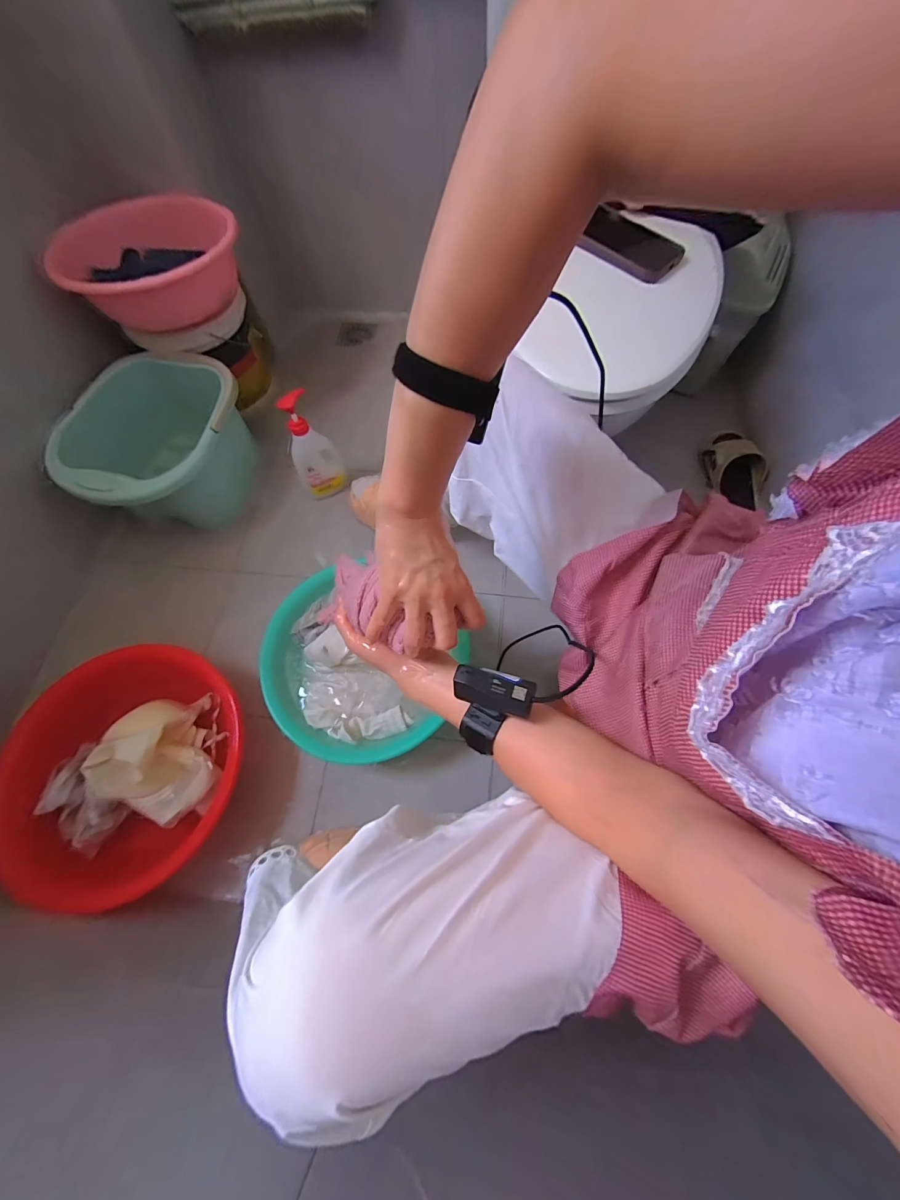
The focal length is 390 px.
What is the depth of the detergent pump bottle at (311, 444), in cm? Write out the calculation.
Endpoints: (284, 394), (335, 494)
True size ≈ 24.1 cm
Size in pixels = √((335 − 284)² + (494 − 394)²) = 112 px
Depth = focal length × true size / size in pixels = 390 × 24.1 / 112 = 83.9 cm
